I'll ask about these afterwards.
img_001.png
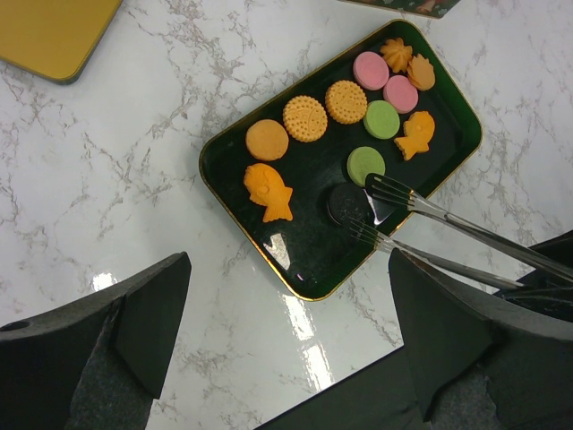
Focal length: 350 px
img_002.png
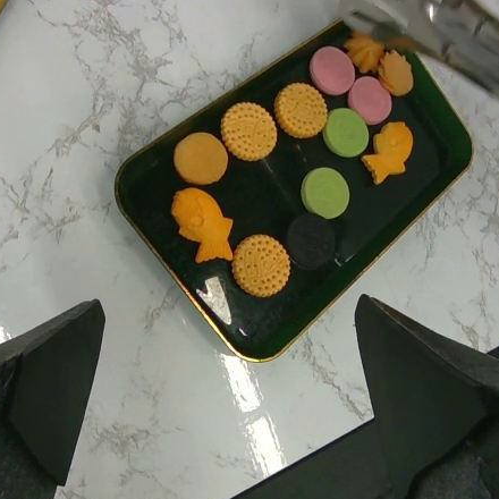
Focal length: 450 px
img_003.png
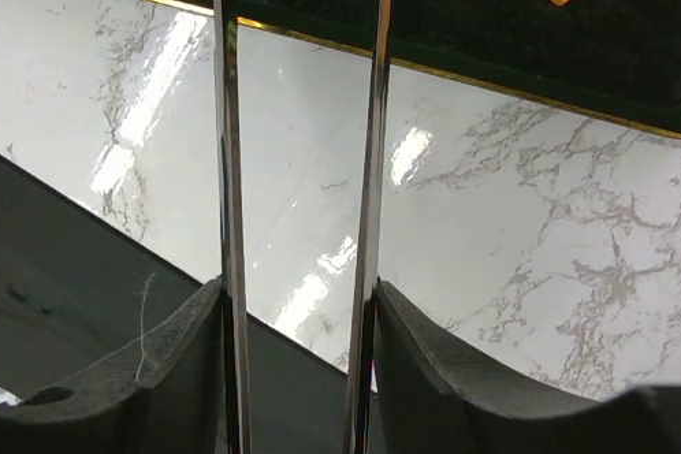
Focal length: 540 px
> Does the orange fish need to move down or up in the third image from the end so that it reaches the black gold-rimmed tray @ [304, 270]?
down
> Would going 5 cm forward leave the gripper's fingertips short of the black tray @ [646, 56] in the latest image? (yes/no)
Yes
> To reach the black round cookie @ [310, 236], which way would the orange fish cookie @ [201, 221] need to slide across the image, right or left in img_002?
right
